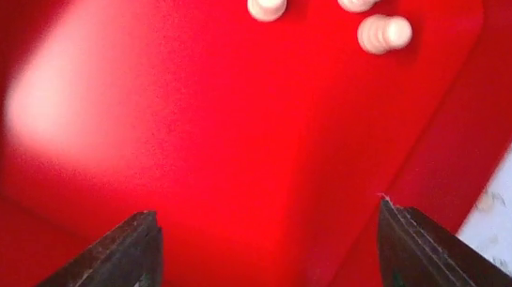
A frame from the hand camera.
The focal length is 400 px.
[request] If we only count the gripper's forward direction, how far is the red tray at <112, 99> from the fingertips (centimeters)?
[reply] Around 7.6 centimeters to go.
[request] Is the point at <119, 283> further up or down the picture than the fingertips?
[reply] The point at <119, 283> is further down in the picture.
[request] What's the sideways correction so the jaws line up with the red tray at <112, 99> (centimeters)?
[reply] Maybe 7.0 centimeters to the left.
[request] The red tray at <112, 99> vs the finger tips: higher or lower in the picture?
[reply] In the picture, the red tray at <112, 99> appears higher than the finger tips.
